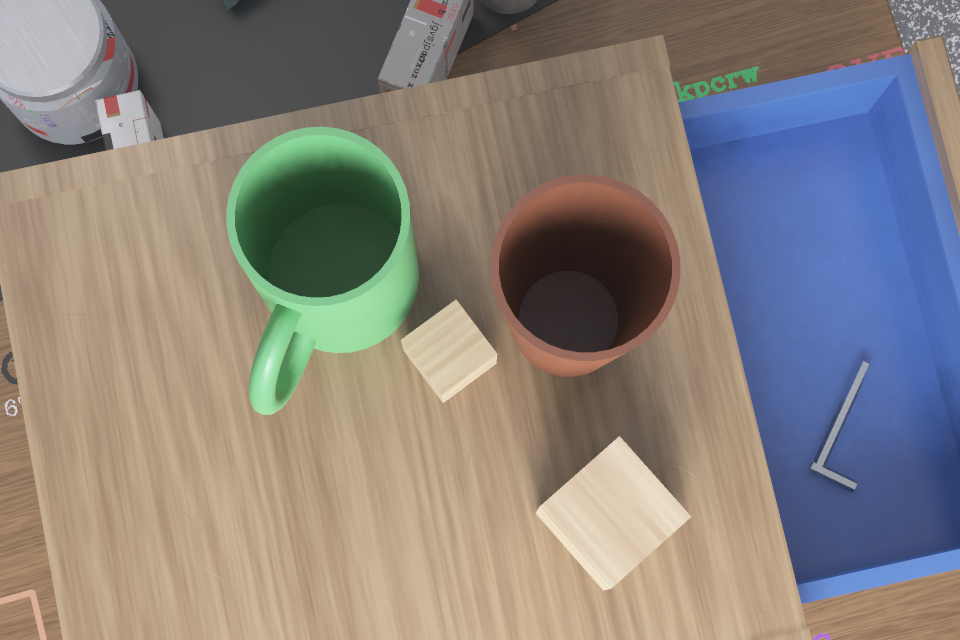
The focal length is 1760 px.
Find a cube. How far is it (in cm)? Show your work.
Location: (612, 514)
Edges: (570, 551), (655, 476)
Size in pixels = sqrt((655 - 570)**2 + (551 - 476)**2) = 113 px
True size ~ 4.4 cm
Depth = focal length * true size / size in pixels = 1760 * 4.4 / 113 = 68.5 cm
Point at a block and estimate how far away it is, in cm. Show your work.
Location: (449, 351)
Edges: (427, 321), (471, 380)
Size in pixels = sqrt((471 - 427)**2 + (380 - 321)**2) = 74 px
True size ~ 3.0 cm
Depth = focal length * true size / size in pixels = 1760 * 3.0 / 74 = 71.4 cm
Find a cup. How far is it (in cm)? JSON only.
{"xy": [583, 272], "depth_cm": 72.8}
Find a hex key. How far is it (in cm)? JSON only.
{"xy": [836, 430], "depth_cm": 80.6}
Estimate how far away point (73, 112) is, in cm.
106.3
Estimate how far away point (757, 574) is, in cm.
71.3
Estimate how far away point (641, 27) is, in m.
1.146
